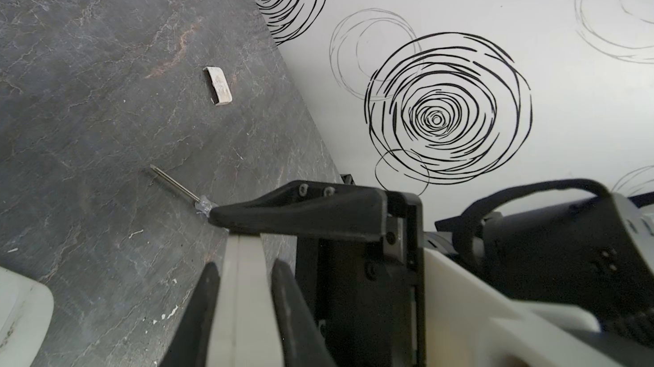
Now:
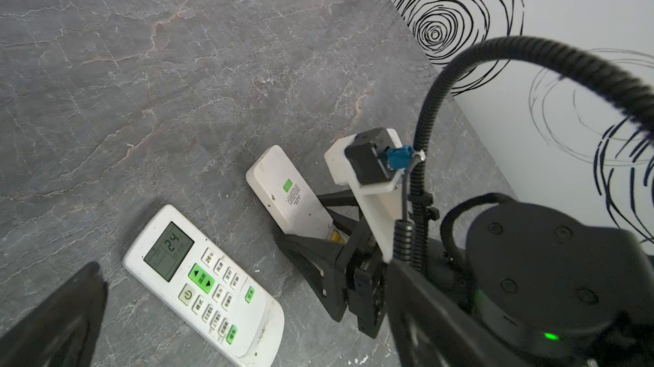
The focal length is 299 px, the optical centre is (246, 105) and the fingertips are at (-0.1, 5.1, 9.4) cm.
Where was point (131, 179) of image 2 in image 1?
out of view
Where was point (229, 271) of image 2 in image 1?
out of view
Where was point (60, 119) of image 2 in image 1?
out of view
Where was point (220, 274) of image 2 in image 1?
out of view
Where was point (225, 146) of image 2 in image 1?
out of view
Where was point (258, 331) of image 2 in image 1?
[0, 337]
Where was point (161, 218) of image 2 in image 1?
out of view
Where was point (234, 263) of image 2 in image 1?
out of view
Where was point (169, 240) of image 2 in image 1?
out of view
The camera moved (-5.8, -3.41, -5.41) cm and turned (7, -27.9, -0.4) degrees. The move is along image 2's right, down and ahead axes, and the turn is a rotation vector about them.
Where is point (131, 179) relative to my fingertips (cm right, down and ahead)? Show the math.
In image 1: out of view, so can't triangulate
Depth by eye ≈ 27.1 cm
Right of the camera ≈ -10.5 cm
Down from the camera ≈ 6.3 cm
Offset = (right, down, depth) - fingertips = (-10.5, 6.3, 27.1) - (-0.1, 5.1, 9.4) = (-10.4, 1.2, 17.7) cm
If I closed now, would that point be between the fingertips? no
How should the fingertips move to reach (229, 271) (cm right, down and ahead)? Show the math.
In image 1: out of view, so can't triangulate
Depth by eye ≈ 25.8 cm
Right of the camera ≈ -1.5 cm
Down from the camera ≈ 13.4 cm
Offset = (right, down, depth) - fingertips = (-1.5, 13.4, 25.8) - (-0.1, 5.1, 9.4) = (-1.4, 8.3, 16.4) cm
If I closed now, would that point be between the fingertips? no
